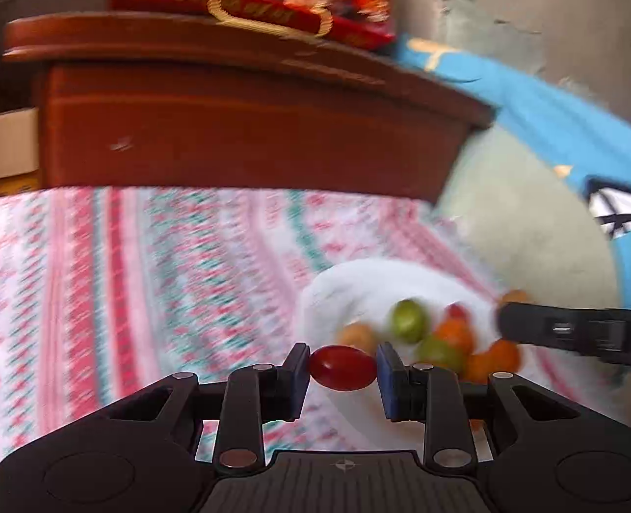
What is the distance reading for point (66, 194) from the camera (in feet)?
0.764

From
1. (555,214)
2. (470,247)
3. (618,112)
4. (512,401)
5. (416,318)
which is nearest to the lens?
(512,401)

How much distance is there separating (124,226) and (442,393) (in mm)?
260

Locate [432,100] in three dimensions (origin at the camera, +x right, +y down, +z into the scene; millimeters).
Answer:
(115, -158, 329)

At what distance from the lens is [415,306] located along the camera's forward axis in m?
0.245

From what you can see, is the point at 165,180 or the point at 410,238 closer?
the point at 165,180

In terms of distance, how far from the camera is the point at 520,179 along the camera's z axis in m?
0.369

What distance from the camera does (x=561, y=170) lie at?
12.63 inches

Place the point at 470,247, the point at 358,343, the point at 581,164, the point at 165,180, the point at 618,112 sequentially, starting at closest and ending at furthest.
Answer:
1. the point at 358,343
2. the point at 165,180
3. the point at 581,164
4. the point at 470,247
5. the point at 618,112

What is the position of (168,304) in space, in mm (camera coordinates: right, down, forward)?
(-97, 31, 224)

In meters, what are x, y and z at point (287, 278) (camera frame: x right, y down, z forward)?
(-0.021, 0.017, 0.280)

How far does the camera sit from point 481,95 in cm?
40.2

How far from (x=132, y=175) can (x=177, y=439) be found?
246 millimetres

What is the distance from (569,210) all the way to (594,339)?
29.3 centimetres

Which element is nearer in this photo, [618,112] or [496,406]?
[496,406]

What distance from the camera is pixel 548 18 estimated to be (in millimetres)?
740

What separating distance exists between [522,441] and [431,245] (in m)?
0.343

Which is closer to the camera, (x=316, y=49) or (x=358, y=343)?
(x=358, y=343)

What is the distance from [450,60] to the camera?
1.443 feet

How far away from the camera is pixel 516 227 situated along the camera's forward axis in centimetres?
38.0

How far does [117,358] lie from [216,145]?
17.9cm

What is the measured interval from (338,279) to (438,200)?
25.8 centimetres

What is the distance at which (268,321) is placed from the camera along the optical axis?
238mm
